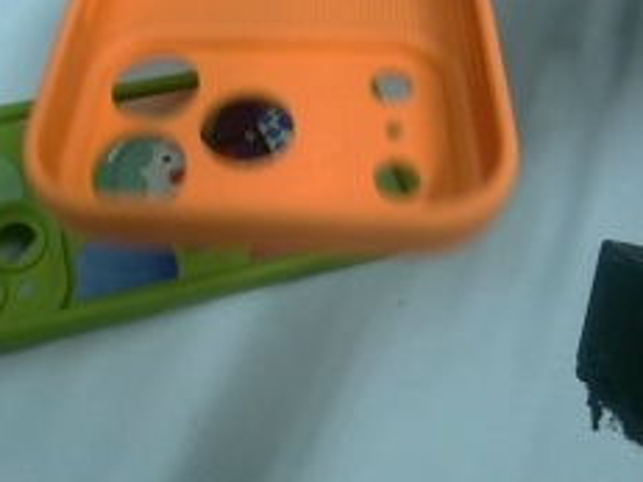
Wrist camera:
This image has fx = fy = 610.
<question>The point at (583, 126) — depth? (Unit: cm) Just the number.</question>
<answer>23.8</answer>
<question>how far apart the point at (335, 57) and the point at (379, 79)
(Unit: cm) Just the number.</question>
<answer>1.0</answer>
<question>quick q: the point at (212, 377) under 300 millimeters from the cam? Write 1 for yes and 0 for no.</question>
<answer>1</answer>
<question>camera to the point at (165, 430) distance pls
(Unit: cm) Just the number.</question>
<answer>16.6</answer>
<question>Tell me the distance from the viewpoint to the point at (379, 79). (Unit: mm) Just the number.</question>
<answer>116</answer>
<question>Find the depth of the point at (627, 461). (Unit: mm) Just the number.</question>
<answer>194</answer>
